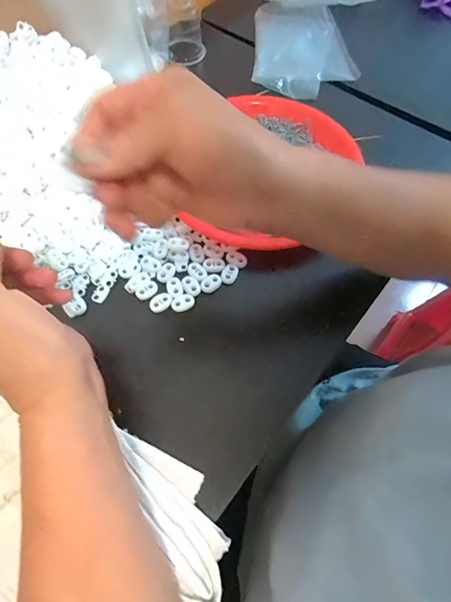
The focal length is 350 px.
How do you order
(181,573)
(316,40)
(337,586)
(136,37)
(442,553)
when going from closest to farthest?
1. (442,553)
2. (337,586)
3. (181,573)
4. (136,37)
5. (316,40)

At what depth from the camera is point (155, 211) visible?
23.3 cm

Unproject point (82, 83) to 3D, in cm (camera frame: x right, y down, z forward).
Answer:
(-16.0, -24.4, 39.1)

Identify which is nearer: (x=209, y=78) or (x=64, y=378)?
(x=64, y=378)

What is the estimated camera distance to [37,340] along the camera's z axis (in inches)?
7.59

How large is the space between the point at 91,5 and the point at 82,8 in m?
0.014

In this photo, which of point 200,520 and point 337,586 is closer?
point 337,586

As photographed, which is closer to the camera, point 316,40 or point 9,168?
point 9,168

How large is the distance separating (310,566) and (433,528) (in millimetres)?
83

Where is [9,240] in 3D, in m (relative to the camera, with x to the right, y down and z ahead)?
(-0.213, -0.060, 0.345)

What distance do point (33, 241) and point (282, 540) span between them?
34.8 centimetres

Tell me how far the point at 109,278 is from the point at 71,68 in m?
0.250

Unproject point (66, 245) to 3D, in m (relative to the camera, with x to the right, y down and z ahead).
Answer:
(-0.161, -0.056, 0.354)

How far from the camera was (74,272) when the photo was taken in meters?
0.350

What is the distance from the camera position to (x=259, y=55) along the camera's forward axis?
0.507m

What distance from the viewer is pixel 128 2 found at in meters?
0.320

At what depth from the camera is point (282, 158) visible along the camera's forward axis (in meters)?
0.201

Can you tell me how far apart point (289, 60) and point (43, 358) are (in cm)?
52.9

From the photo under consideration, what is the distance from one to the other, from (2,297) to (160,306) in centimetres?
15.5

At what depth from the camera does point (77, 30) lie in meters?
0.377

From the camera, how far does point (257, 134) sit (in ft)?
0.636

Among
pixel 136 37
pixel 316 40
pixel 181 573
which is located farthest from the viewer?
pixel 316 40

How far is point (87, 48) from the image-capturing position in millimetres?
391
